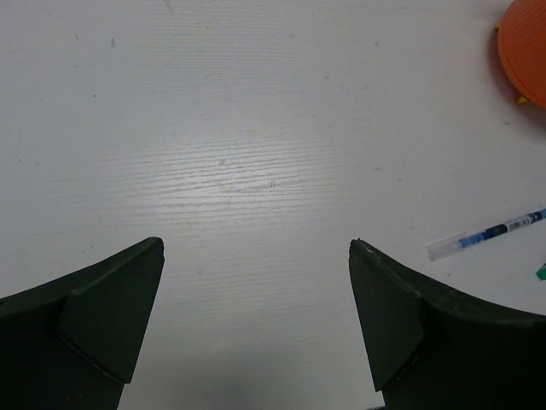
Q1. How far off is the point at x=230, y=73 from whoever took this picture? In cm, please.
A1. 31.2 cm

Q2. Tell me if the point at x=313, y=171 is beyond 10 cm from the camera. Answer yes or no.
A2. yes

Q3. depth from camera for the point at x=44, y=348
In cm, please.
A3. 7.2 cm

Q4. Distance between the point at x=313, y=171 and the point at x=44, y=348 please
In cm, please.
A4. 26.2 cm

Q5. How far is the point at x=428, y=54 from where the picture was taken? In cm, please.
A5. 35.0 cm

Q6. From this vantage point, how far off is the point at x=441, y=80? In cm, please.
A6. 34.7 cm

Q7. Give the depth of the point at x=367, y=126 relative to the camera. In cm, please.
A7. 32.5 cm

